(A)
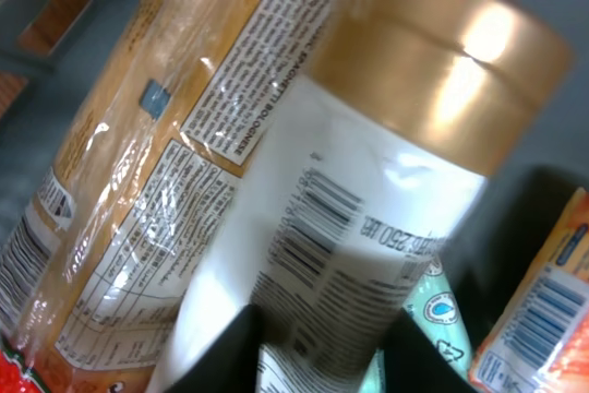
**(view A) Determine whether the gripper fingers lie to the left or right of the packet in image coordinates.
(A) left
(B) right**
A

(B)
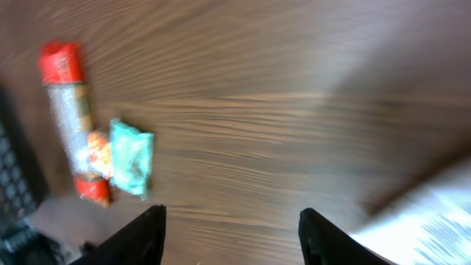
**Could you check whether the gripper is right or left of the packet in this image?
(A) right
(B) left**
A

